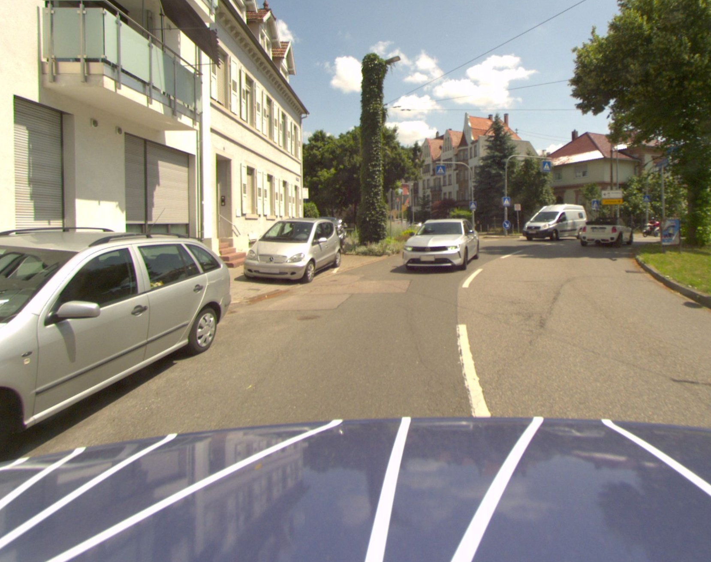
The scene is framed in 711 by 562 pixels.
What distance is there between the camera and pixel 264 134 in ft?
55.6

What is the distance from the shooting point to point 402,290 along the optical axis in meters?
8.61

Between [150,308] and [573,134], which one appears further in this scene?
[573,134]

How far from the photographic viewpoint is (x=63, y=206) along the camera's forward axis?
744 centimetres

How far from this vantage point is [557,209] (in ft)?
72.5

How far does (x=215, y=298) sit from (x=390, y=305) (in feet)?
10.9

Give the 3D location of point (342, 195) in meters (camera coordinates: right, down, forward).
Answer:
(-1.26, -9.85, 44.29)

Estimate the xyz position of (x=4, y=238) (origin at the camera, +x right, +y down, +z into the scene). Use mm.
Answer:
(-4999, -675, 6353)

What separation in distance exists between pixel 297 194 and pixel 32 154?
56.9ft

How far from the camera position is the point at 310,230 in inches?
456

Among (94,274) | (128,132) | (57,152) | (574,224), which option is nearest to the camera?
(94,274)

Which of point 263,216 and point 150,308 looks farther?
point 263,216

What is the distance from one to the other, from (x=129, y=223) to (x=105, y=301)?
232 inches

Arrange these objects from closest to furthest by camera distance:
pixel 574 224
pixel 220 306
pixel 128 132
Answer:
pixel 220 306 < pixel 128 132 < pixel 574 224

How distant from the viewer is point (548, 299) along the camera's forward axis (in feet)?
23.6

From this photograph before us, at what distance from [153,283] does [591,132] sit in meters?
48.2

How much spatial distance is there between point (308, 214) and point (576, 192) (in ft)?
93.2

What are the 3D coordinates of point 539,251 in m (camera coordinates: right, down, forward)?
(7.58, -1.18, 15.09)

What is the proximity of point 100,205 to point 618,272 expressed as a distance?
12.2 metres

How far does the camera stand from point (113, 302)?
414 cm

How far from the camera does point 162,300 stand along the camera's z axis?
4559 millimetres

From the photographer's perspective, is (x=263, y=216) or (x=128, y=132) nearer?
(x=128, y=132)

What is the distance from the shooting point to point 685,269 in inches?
351
